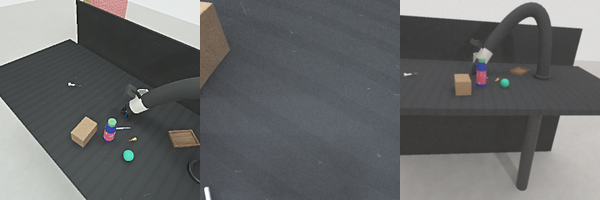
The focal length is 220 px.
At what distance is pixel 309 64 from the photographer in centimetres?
20.0

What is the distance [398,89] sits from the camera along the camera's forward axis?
0.180 m

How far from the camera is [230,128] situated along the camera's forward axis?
0.562 feet

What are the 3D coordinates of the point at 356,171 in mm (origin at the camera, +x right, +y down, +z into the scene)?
(39, 51, 146)

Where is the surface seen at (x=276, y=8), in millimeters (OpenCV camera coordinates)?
(-31, -110, 251)

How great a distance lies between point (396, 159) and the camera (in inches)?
5.80

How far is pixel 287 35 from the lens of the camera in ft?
0.730

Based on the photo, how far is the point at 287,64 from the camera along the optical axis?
0.202 metres

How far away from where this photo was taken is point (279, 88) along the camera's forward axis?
0.188m

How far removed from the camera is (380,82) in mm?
185

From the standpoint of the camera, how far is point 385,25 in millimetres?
227
